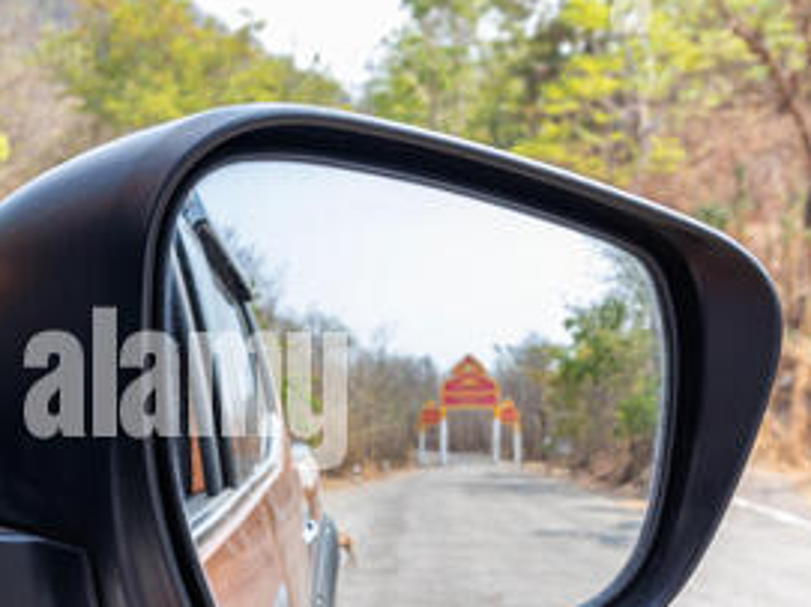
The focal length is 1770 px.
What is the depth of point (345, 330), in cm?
52.6
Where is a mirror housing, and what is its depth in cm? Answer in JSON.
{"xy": [127, 482], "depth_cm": 45.5}
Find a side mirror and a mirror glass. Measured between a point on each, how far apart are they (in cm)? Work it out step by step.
Side mirror: pixel (330, 408), depth: about 51.7 cm
Mirror glass: pixel (405, 405), depth: about 53.5 cm
Offset across the image: about 2.4 cm
Depth offset = 53.5 - 51.7 = 1.8 cm
Distance = sqrt(offset across the image^2 + depth offset^2) = sqrt(2.4^2 + 1.8^2) = 3.0 cm
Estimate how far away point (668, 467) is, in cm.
58.3
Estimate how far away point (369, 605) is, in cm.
57.5
